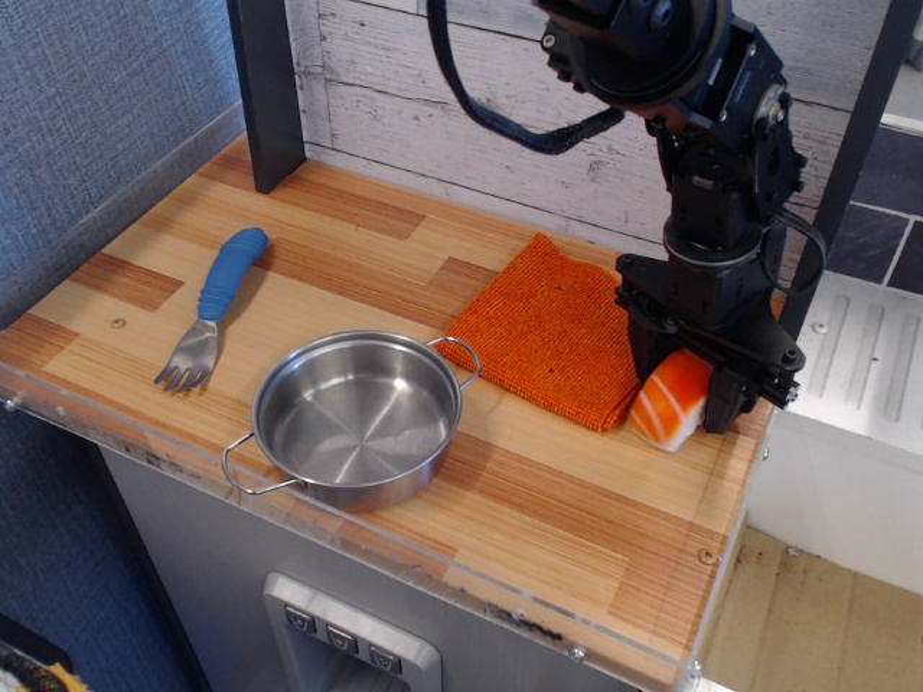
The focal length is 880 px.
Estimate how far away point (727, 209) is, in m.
0.341
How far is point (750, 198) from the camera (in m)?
0.345
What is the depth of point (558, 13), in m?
0.237
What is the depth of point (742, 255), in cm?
35.6
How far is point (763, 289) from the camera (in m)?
0.398
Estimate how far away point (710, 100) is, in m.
0.291
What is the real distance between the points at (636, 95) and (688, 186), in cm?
9.7
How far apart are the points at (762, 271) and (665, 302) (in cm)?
4.4
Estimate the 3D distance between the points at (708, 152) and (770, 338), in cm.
8.9
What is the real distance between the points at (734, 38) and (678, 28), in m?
0.053
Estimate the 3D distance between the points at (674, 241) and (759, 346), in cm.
6.1
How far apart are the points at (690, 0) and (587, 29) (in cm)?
3.2
